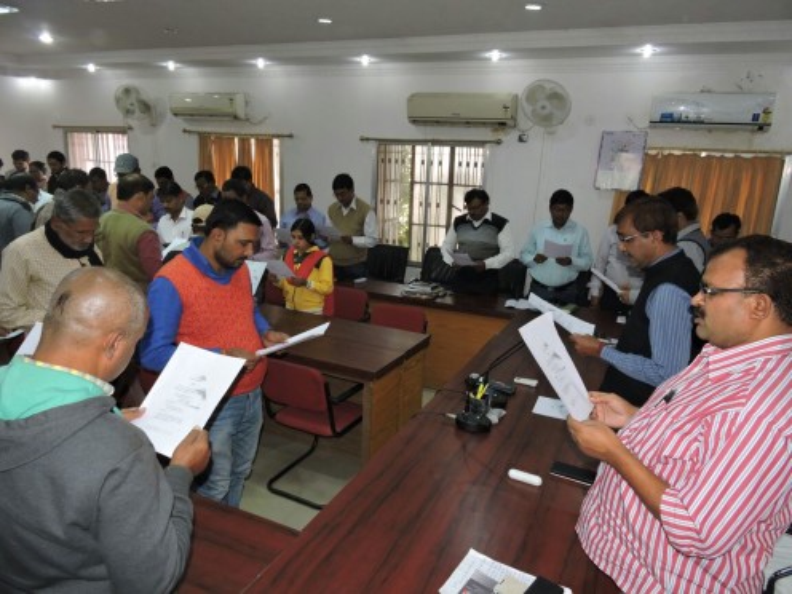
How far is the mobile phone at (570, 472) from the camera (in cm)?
173.9
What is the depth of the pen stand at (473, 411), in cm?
202.9
